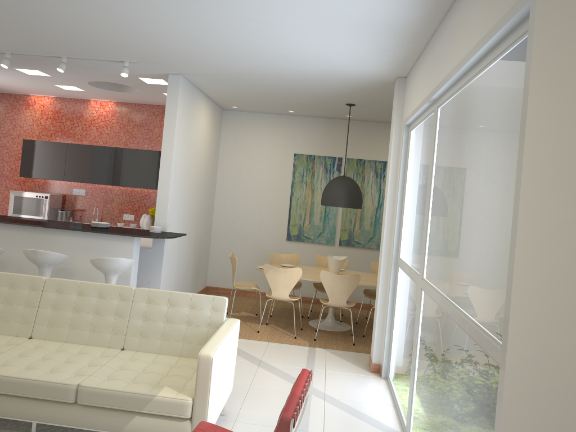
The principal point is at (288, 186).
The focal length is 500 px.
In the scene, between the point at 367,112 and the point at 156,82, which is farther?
the point at 367,112

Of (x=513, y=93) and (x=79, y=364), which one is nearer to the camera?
(x=513, y=93)

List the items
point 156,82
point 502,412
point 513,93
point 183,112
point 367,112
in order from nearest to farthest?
point 502,412 < point 513,93 < point 183,112 < point 156,82 < point 367,112

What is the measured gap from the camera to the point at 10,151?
9.04 m

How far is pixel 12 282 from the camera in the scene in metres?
4.22

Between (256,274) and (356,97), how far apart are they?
143 inches

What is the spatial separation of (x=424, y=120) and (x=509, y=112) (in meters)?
2.17

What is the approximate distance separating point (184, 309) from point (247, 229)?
4.57 metres

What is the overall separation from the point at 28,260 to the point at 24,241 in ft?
0.71

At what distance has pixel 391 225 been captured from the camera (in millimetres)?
5350

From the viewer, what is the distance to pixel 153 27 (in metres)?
4.46

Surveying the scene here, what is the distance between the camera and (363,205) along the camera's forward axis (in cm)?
846

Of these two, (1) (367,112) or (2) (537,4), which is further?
(1) (367,112)

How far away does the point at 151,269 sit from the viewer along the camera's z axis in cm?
622

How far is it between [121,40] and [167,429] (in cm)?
362

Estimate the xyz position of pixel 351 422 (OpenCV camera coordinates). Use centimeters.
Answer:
(52, 193, 409)

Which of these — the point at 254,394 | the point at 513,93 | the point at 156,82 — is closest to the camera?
the point at 513,93

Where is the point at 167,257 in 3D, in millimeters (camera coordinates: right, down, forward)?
(-1540, 908, 6387)

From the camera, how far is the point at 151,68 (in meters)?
6.08

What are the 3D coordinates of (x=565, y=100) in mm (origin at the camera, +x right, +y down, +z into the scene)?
(865, -267, 1556)

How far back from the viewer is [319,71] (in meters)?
5.49

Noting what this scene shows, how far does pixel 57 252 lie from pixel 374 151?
5162mm

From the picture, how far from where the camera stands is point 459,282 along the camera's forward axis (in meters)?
2.81
